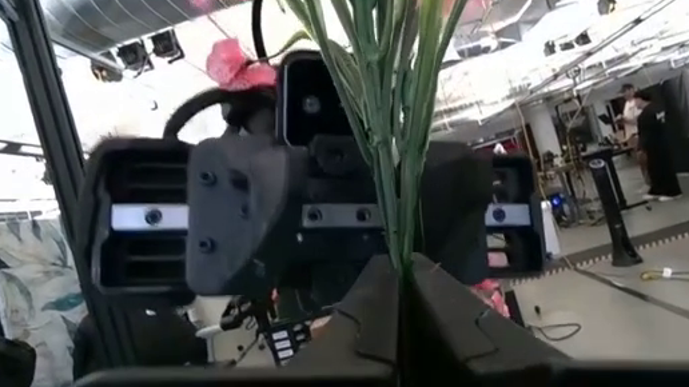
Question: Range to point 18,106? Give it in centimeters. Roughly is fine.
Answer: 297 cm

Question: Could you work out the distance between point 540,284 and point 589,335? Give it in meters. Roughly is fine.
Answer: 1.23 m

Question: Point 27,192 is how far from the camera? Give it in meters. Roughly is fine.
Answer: 3.27 m

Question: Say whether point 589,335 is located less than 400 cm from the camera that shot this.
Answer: yes

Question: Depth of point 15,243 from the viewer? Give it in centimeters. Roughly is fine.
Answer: 235 cm

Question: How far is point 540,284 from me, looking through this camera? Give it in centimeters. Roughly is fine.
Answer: 396 cm

